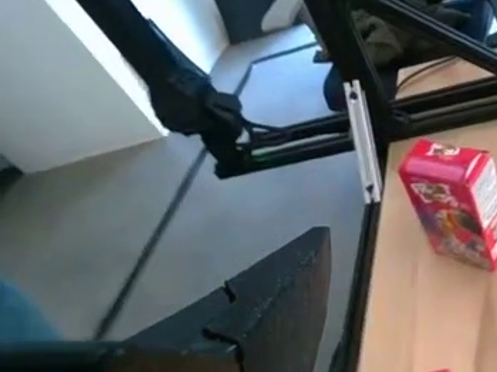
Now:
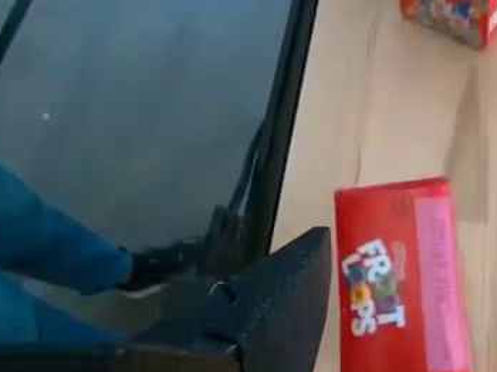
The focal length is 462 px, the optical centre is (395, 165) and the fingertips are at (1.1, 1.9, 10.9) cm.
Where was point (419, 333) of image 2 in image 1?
out of view
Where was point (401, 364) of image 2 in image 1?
out of view
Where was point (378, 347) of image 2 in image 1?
out of view
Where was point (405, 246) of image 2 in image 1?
out of view
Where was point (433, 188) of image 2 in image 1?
out of view
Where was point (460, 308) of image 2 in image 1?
out of view
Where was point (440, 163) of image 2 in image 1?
[471, 362]
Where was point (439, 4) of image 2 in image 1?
[456, 244]
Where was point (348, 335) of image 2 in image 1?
out of view
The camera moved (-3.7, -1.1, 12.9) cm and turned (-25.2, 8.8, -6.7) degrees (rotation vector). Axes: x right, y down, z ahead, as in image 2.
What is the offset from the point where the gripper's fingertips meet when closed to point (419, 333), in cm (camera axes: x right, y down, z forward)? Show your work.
In image 1: out of view, so can't triangulate
Depth by eye ≈ 13.9 cm
Right of the camera = (x − centre x) × depth / focal length = (419 − 395) × 13.9 / 462 = 0.7 cm
Down from the camera = (y − centre y) × depth / focal length = (333 − 165) × 13.9 / 462 = 5.1 cm
From the fingertips = (right, down, depth) − fingertips = (0.7, 5.1, 13.9) − (1.1, 1.9, 10.9) = (-0.4, 3.2, 3.0) cm
If I closed now, would that point be between the fingertips? no
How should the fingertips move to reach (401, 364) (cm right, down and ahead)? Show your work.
In image 1: out of view, so can't triangulate
Depth by eye ≈ 13.6 cm
Right of the camera = (x − centre x) × depth / focal length = (401 − 395) × 13.6 / 462 = 0.2 cm
Down from the camera = (y − centre y) × depth / focal length = (364 − 165) × 13.6 / 462 = 5.9 cm
From the fingertips = (right, down, depth) − fingertips = (0.2, 5.9, 13.6) − (1.1, 1.9, 10.9) = (-0.9, 4.0, 2.7) cm
If I closed now, would that point be between the fingertips? no
